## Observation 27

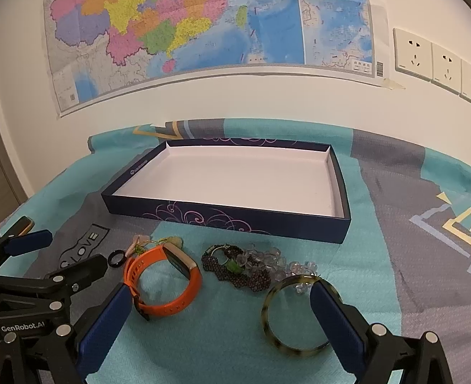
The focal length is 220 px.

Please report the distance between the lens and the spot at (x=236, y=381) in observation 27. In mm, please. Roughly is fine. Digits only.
100

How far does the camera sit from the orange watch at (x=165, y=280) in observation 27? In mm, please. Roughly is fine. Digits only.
174

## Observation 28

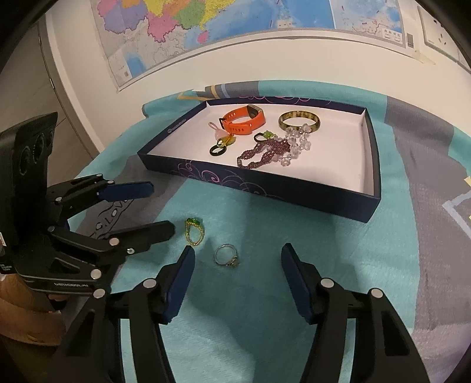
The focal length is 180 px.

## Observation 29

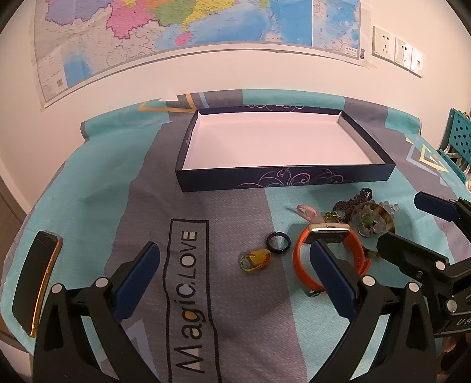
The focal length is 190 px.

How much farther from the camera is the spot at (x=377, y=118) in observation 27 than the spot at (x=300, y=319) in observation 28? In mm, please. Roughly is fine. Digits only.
250

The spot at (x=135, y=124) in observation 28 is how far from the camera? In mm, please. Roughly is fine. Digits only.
477

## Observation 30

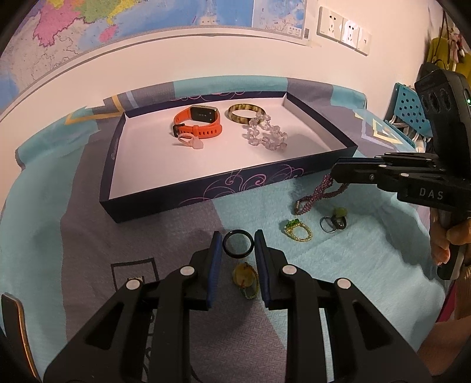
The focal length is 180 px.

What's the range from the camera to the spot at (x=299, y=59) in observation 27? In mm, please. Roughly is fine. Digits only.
340

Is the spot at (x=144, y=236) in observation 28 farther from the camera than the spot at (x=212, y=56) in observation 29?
no

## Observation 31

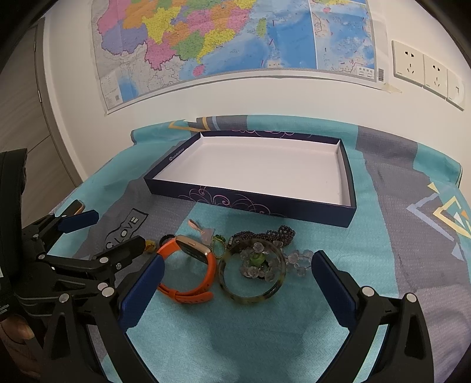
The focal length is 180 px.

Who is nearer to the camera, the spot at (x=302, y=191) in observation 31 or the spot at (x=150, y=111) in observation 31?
spot at (x=302, y=191) in observation 31

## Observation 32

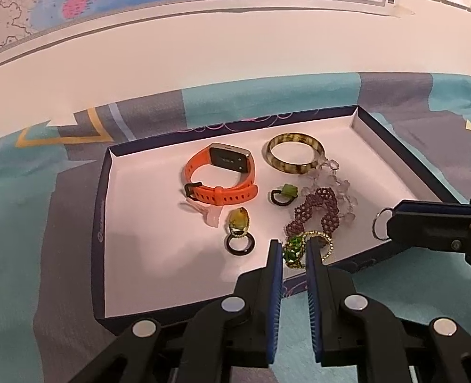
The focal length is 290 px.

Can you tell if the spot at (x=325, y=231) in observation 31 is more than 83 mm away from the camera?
yes

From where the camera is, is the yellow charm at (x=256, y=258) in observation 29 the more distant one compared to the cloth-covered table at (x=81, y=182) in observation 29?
no

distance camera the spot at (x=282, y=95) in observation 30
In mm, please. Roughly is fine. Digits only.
311

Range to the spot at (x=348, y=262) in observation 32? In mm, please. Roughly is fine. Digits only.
181

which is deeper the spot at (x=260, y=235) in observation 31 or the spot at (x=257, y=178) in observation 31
spot at (x=257, y=178) in observation 31

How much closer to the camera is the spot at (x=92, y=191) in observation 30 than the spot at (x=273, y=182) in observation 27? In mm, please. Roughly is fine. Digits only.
134

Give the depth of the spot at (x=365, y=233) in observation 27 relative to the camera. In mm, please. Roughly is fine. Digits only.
203

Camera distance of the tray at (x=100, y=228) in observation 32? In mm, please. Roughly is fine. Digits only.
214

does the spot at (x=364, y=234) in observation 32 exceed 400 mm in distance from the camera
no

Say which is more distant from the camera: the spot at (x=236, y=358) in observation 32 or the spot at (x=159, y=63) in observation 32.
spot at (x=159, y=63) in observation 32

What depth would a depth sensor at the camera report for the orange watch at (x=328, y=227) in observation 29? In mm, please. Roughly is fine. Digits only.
146

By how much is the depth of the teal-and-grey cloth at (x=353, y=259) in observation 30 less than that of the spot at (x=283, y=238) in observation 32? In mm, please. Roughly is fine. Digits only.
97

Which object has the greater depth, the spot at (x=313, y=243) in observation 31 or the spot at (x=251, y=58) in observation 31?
spot at (x=251, y=58) in observation 31

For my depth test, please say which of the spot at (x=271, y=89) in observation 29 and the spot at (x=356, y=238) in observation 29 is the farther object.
spot at (x=271, y=89) in observation 29

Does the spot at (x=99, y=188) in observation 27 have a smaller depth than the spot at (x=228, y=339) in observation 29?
no

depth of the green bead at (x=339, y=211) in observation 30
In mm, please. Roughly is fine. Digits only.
159

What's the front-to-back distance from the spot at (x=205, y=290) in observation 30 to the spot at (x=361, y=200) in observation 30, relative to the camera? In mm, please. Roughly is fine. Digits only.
110

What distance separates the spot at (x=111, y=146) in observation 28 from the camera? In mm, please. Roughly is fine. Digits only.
406

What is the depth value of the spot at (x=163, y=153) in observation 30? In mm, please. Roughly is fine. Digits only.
205

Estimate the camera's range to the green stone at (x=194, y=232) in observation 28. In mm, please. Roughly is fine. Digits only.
157

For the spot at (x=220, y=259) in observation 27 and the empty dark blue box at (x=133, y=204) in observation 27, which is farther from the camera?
empty dark blue box at (x=133, y=204) in observation 27

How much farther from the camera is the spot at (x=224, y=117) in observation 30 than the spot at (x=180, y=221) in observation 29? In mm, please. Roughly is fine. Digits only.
86

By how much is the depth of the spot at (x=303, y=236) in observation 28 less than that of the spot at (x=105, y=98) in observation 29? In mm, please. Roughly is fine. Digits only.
218

